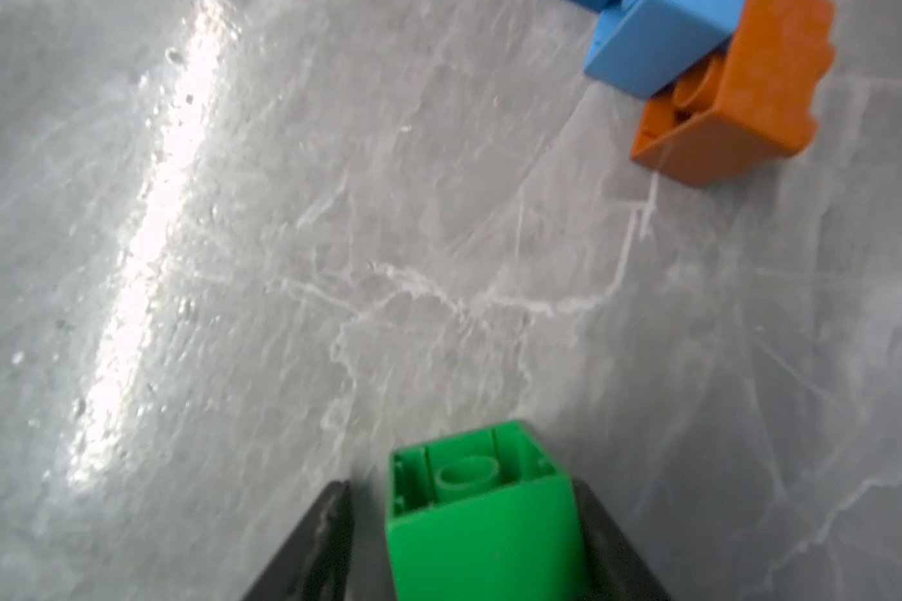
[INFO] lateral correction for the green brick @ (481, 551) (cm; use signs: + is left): -0.5
